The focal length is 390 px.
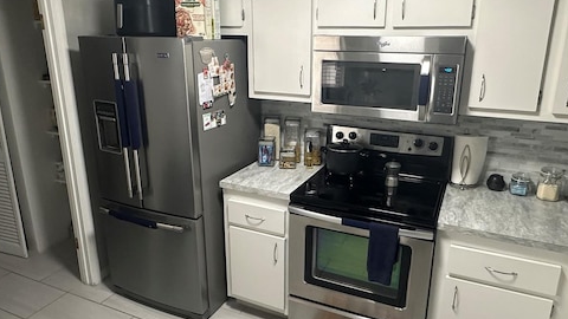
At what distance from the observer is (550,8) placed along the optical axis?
63.2 inches

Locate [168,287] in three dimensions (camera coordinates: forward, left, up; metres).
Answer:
(2.38, 0.69, -0.77)

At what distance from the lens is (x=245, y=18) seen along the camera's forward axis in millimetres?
2223

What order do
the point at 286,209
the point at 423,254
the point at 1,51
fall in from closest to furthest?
the point at 423,254
the point at 286,209
the point at 1,51

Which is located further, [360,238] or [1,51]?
[1,51]

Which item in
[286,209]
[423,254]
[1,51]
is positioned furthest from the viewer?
[1,51]

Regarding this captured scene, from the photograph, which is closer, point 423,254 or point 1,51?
point 423,254

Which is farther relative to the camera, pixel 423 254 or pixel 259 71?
pixel 259 71

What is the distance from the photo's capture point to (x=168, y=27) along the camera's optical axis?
2.26 metres

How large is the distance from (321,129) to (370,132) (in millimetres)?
361

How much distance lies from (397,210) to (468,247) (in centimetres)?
34

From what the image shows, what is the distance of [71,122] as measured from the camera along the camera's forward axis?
7.85 feet

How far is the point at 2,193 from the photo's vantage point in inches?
118

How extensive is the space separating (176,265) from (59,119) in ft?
3.69

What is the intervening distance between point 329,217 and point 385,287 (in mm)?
449

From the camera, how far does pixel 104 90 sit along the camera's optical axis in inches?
85.3

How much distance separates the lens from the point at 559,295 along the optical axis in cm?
160

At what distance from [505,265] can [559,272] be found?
191mm

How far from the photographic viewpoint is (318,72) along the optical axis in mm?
2054

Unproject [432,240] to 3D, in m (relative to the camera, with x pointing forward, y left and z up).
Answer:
(1.71, -0.66, -0.36)

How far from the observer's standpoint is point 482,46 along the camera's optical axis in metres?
1.76

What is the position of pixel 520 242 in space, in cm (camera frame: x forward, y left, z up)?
(160, -98, -35)

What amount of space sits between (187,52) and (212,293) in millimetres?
1432
